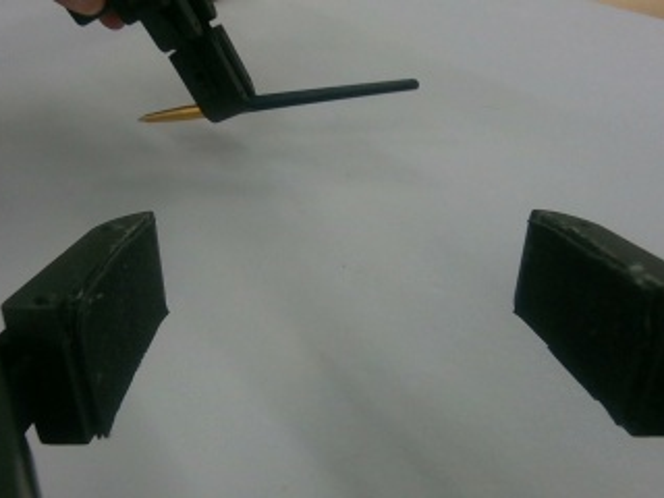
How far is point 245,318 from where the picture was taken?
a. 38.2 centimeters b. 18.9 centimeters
b
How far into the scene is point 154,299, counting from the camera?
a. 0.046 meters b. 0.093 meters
b
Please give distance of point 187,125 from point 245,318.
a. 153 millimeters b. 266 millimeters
a
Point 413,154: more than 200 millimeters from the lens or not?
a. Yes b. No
a
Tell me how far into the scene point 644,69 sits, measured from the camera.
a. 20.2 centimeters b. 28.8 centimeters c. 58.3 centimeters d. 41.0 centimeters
b
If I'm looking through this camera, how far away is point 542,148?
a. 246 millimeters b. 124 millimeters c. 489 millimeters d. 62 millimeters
a
